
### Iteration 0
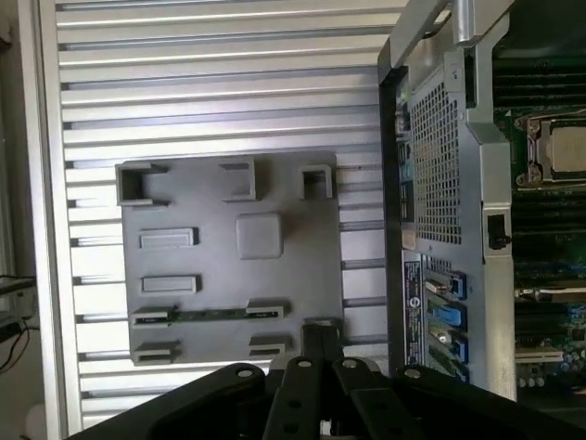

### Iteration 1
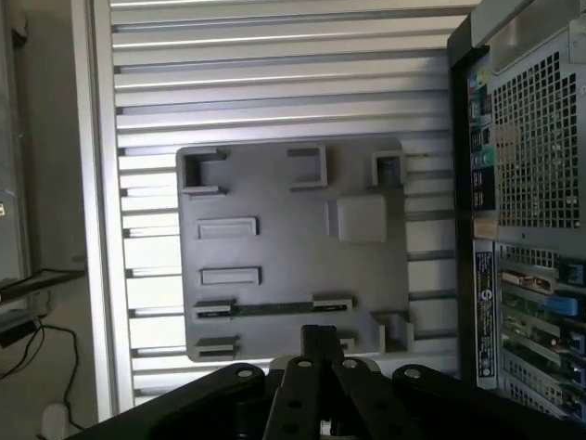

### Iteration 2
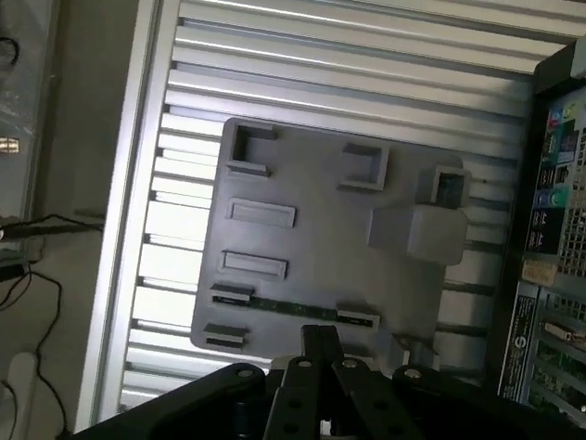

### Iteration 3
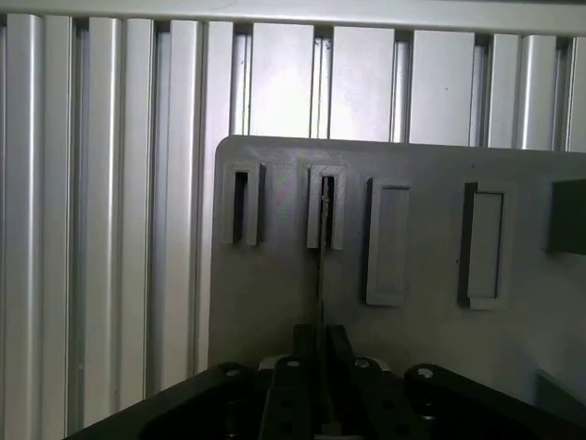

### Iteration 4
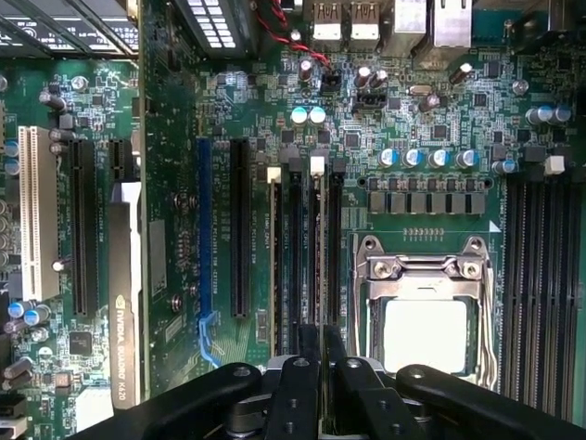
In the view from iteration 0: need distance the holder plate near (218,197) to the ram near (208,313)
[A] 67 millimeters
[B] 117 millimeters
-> [B] 117 millimeters
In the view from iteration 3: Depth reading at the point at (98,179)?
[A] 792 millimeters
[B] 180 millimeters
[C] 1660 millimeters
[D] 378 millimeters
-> [B] 180 millimeters
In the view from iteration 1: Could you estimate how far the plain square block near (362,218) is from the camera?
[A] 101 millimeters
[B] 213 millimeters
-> [B] 213 millimeters
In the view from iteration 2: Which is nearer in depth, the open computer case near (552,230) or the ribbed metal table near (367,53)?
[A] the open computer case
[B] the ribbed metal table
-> [A] the open computer case
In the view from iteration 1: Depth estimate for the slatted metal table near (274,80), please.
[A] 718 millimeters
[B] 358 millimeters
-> [B] 358 millimeters
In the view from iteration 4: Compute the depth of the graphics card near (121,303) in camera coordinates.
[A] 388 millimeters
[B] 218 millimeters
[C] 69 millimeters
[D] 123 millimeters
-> [D] 123 millimeters
